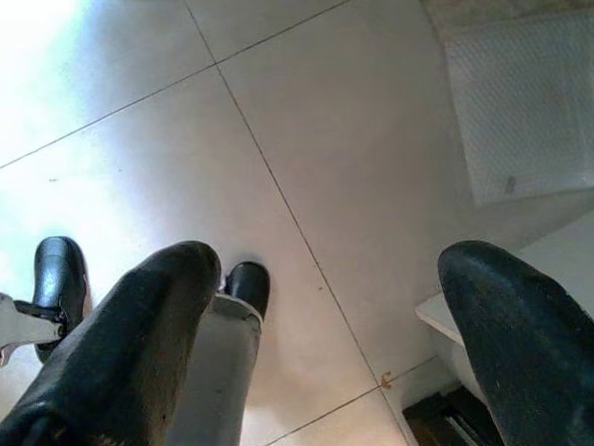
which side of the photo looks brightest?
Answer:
the left side is brightest, with the upper left nearly washed out.
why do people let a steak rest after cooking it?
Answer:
resting helps the meat hold onto its juices when it's cut.
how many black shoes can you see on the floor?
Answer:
there are two black shoes.
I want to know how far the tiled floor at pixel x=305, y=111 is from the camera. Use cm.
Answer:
56.0 cm
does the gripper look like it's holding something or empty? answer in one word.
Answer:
empty
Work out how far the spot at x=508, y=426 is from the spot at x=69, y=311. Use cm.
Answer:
57.7 cm
